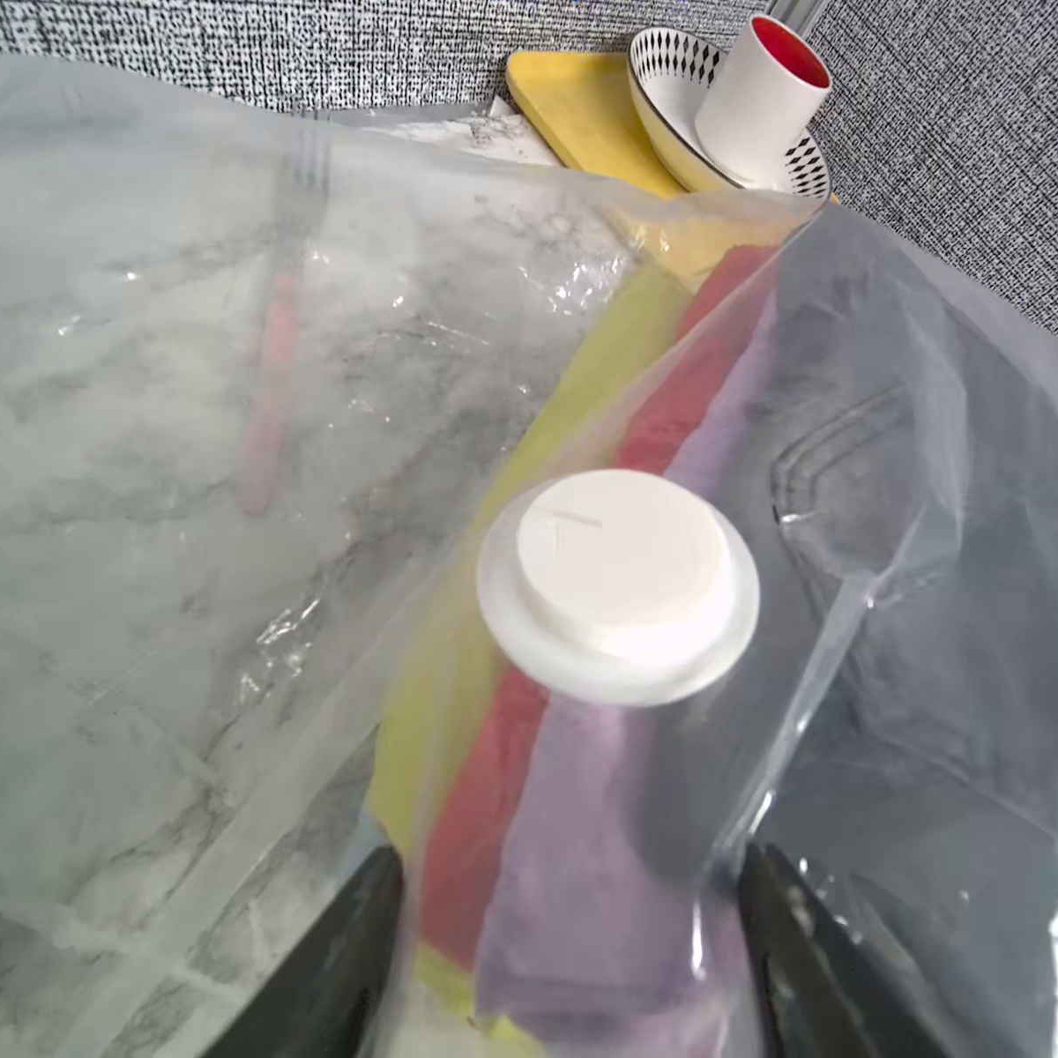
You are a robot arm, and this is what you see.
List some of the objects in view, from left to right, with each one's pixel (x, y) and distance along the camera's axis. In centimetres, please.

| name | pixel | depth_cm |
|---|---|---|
| red handled fork | [301, 189] | 31.6 |
| yellow tray | [580, 104] | 45.8 |
| white plastic lid | [611, 587] | 8.5 |
| patterned bowl | [671, 71] | 51.5 |
| white cup | [759, 101] | 46.4 |

